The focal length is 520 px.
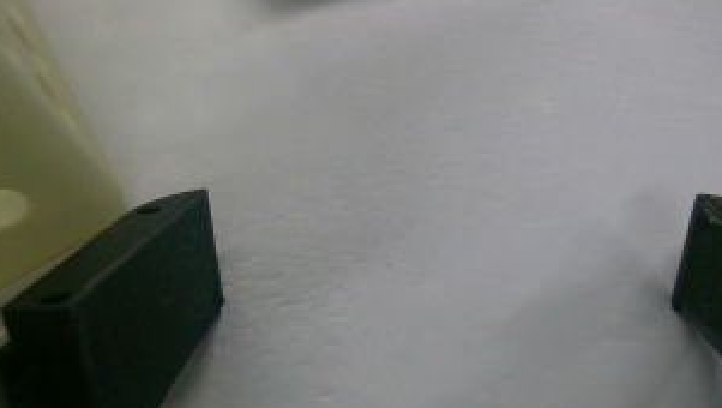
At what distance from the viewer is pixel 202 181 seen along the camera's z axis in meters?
0.115

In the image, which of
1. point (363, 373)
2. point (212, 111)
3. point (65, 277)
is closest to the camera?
point (65, 277)

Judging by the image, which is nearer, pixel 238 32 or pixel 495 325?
pixel 495 325

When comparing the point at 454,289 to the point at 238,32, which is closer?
the point at 454,289

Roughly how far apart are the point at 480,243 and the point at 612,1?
0.079m

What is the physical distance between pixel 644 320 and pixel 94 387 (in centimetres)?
9.1

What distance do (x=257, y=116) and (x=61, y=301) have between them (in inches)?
2.63

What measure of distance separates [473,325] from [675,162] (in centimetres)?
6.0

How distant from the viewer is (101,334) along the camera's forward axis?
6.5 centimetres

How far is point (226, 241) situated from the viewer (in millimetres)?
108

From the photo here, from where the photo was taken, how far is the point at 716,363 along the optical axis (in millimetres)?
89

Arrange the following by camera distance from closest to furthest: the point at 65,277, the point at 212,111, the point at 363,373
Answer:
the point at 65,277, the point at 363,373, the point at 212,111

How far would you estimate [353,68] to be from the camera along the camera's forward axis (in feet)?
0.415

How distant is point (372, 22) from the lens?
133 millimetres

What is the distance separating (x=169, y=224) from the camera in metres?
0.080

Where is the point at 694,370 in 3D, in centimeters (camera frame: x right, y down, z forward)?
(6.2, 3.1, 8.9)

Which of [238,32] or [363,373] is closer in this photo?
[363,373]

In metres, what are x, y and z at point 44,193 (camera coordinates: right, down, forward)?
(-0.052, -0.002, 0.092)

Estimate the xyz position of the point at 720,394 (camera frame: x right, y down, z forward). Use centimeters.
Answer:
(6.5, 3.5, 8.6)

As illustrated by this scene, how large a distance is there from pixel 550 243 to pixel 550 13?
65 millimetres

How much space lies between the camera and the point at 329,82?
0.125m

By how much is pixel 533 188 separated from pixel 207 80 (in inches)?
3.11

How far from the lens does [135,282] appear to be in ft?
0.234
